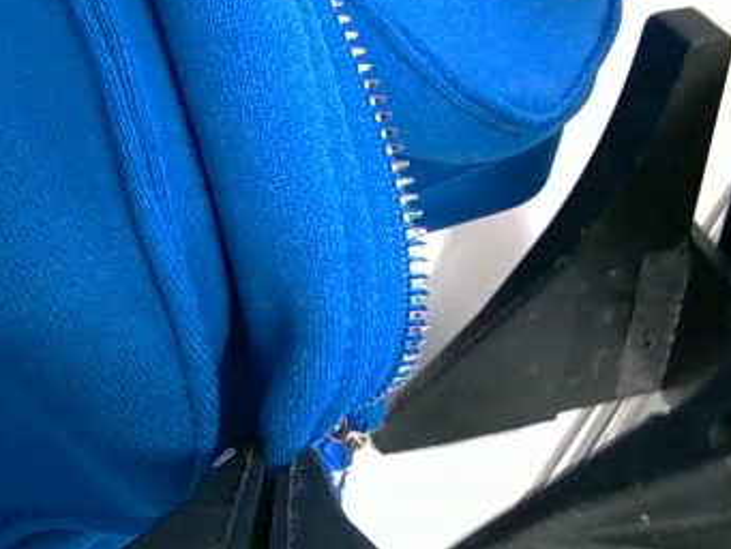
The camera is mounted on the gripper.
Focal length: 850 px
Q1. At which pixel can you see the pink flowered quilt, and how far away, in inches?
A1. I can't see the pink flowered quilt here.

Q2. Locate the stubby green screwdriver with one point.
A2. I don't see any stubby green screwdriver in this image.

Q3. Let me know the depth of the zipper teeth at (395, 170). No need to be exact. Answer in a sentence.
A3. The distance from the camera to the zipper teeth at (395, 170) is 5 in.

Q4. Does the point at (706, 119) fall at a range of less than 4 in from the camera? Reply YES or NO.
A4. NO

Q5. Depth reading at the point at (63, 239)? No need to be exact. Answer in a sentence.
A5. The distance from the camera to the point at (63, 239) comes out to 4 in.

